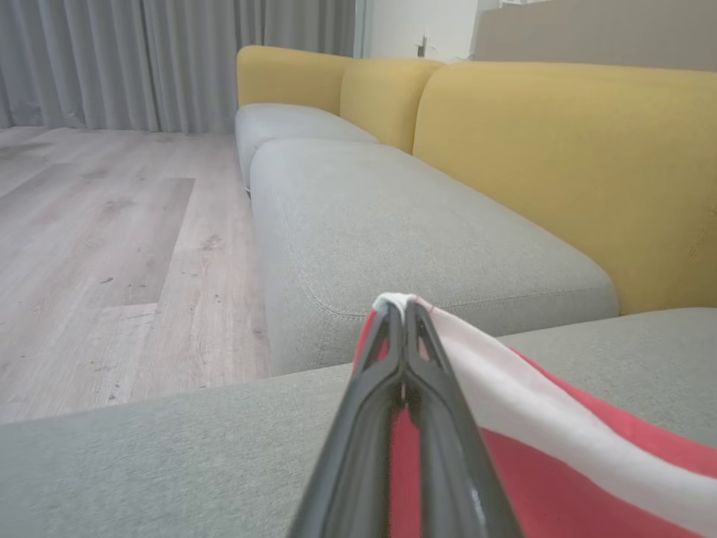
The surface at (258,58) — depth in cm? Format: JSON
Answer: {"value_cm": 233}
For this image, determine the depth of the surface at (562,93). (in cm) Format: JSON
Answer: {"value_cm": 76}
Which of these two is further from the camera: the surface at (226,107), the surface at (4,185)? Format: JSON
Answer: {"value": "surface at (226,107)"}
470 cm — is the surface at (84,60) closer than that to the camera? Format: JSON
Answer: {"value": true}
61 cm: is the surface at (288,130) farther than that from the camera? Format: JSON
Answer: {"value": true}
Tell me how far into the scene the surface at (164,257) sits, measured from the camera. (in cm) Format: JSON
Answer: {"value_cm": 124}
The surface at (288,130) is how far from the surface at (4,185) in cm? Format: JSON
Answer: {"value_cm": 131}
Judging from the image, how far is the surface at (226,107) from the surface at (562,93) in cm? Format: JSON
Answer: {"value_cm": 295}
